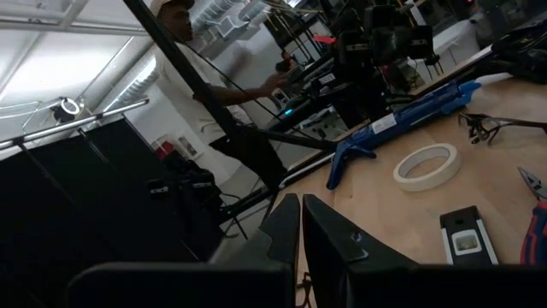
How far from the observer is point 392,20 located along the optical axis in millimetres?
550

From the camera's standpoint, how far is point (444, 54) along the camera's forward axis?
2029 mm

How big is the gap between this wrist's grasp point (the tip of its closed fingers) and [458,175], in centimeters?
38.4

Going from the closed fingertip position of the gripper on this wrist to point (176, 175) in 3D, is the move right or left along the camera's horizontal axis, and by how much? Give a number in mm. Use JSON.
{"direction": "left", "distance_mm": 335}

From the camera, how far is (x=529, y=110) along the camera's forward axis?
41.6 cm

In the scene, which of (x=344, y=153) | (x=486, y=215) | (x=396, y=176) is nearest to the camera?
(x=486, y=215)

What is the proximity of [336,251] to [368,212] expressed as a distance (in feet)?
1.412

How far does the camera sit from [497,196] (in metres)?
0.324

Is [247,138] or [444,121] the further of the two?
[247,138]

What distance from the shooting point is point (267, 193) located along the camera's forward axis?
34.65 inches

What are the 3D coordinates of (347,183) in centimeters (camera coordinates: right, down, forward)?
(15.7, 6.1, 60.2)

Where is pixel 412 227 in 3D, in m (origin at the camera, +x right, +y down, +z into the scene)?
(0.185, 0.097, 0.372)

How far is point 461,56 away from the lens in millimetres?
2019

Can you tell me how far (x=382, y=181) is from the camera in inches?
20.32

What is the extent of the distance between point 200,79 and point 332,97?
0.405 meters

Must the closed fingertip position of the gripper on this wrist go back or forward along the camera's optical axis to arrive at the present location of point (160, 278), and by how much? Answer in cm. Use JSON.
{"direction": "back", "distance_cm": 7.4}

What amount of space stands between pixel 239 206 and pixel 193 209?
15.4cm

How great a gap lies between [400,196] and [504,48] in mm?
403

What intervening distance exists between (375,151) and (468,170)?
259mm

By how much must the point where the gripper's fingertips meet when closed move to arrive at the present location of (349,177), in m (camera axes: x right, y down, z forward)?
(0.155, 0.031, 0.511)

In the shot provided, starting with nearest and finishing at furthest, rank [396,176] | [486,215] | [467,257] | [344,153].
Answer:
1. [467,257]
2. [486,215]
3. [396,176]
4. [344,153]

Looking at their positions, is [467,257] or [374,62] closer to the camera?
[467,257]

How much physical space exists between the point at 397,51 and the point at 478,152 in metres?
0.217

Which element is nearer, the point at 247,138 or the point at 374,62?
the point at 374,62

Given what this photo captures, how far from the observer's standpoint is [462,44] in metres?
1.998

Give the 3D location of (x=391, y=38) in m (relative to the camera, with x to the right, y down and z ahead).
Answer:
(0.208, -0.211, 0.495)

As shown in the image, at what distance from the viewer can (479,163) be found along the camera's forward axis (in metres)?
0.389
